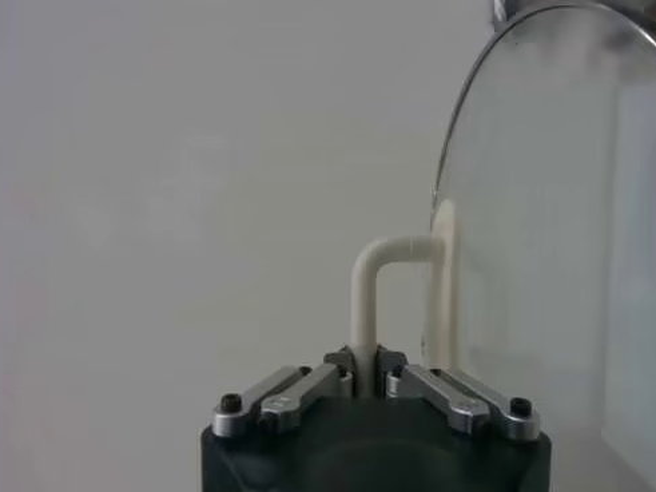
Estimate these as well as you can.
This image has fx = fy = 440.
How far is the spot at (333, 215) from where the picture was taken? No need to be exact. Approximately 25 inches.
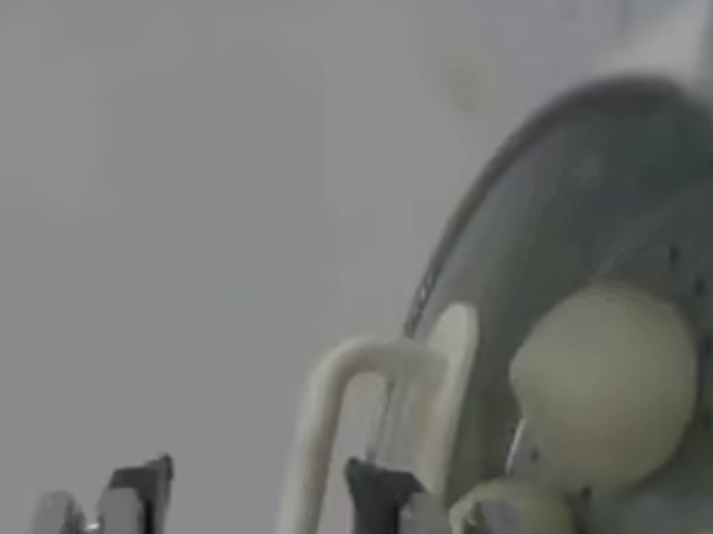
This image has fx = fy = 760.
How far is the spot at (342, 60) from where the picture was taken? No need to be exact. Approximately 26 inches.
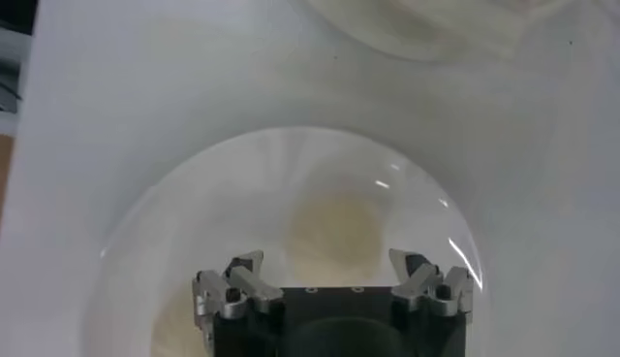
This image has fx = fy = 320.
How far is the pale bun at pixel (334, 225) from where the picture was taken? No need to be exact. Approximately 10 inches.
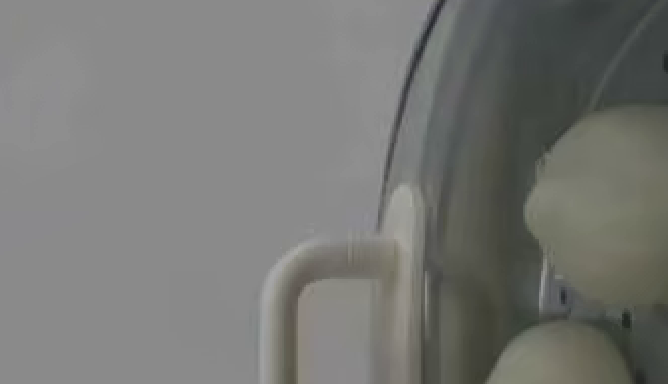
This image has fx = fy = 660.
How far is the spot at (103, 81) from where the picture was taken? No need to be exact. Approximately 21 inches.
